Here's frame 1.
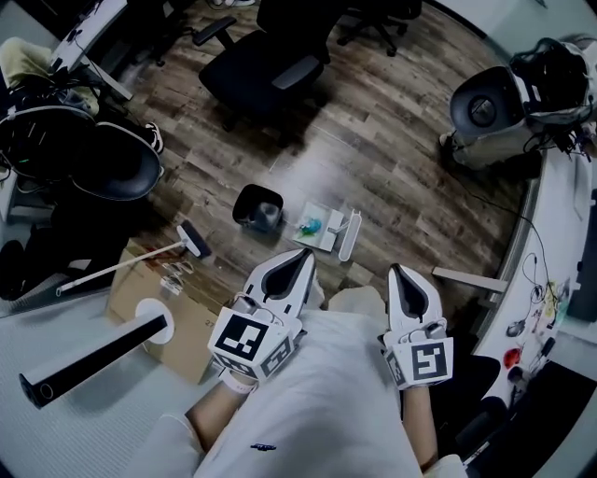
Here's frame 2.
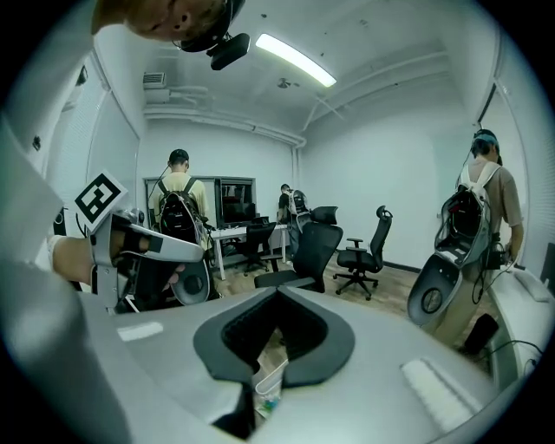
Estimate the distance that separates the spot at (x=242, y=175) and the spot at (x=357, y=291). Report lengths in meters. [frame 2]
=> ~2.88 m
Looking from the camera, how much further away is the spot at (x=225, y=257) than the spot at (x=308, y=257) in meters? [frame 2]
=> ~1.61 m
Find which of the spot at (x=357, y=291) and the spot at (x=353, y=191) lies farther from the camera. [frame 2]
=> the spot at (x=353, y=191)
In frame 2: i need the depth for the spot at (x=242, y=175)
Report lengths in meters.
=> ~2.64 m
